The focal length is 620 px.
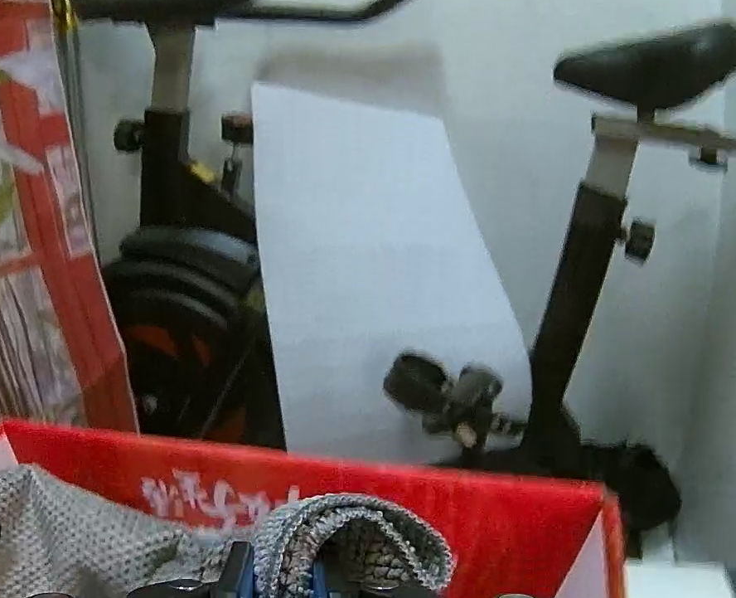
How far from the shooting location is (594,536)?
0.714 feet

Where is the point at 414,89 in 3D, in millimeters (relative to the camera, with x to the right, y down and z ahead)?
(83, -346, 982)

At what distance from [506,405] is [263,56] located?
707 millimetres

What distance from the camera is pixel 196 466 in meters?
0.26

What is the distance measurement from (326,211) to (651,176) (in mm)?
546

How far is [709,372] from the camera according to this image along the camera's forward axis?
948 millimetres

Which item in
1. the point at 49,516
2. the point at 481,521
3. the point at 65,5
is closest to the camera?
the point at 49,516

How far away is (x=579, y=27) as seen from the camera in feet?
2.91

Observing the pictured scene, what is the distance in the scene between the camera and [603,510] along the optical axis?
218 mm

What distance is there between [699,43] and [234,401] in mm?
788

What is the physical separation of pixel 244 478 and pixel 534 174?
2.747 ft

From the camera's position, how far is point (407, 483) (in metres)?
0.24

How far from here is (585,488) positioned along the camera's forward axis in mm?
225

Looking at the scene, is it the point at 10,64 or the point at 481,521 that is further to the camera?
the point at 10,64

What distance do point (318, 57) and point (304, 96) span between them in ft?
0.69

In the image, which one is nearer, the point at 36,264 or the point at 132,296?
the point at 36,264

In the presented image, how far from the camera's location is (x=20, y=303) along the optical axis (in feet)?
2.13

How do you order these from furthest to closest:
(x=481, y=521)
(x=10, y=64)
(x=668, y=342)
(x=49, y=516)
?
1. (x=668, y=342)
2. (x=10, y=64)
3. (x=481, y=521)
4. (x=49, y=516)

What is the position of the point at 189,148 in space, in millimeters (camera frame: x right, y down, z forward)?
(-247, -222, 844)

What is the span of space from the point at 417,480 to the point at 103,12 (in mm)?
576

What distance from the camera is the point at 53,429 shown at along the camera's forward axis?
0.919 feet

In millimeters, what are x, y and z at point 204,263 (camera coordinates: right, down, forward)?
(-229, -54, 857)

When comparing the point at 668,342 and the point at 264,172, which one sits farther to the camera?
the point at 668,342
